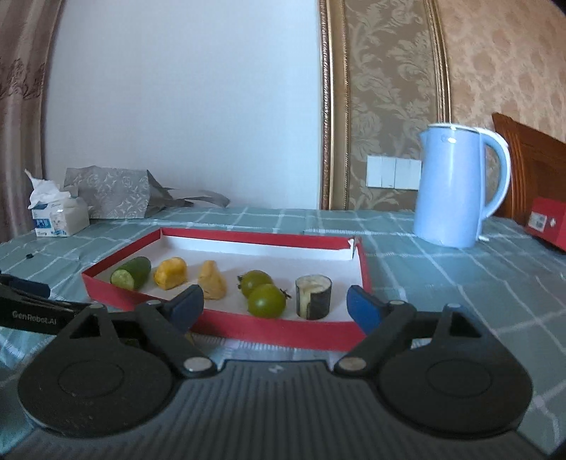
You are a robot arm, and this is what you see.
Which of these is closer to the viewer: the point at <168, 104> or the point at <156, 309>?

point at <156, 309>

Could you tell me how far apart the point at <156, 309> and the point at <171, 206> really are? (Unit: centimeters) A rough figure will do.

68

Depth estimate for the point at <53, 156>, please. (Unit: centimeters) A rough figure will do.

89

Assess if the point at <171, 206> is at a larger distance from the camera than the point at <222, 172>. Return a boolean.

False

